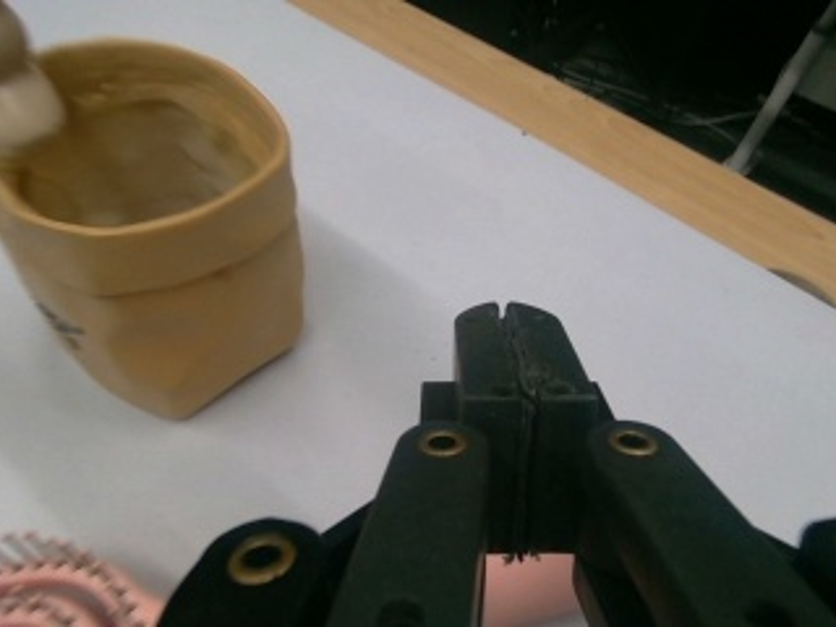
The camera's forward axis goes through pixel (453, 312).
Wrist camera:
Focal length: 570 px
What translation vector, in cm, points from the camera to the pink hairbrush? Axes: x right, y down, z forward.
(-10.3, 6.4, 13.4)
Camera-frame coordinates of the tan sack-shaped cup (x right, y down, z forward), in cm?
(-6.6, -0.4, 13.0)
